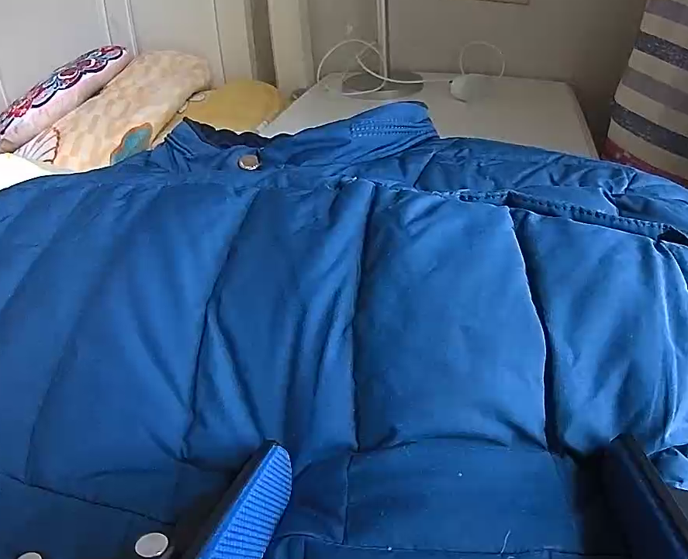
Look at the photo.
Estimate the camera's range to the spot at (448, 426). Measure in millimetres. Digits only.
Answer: 101
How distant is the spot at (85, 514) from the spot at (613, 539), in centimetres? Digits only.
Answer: 13.1
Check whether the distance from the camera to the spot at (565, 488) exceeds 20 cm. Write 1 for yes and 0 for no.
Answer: 0
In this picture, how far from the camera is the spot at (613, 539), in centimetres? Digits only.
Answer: 7.8
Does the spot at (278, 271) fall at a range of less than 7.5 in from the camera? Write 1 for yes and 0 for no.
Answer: 1
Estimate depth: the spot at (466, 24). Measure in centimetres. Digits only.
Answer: 78.9
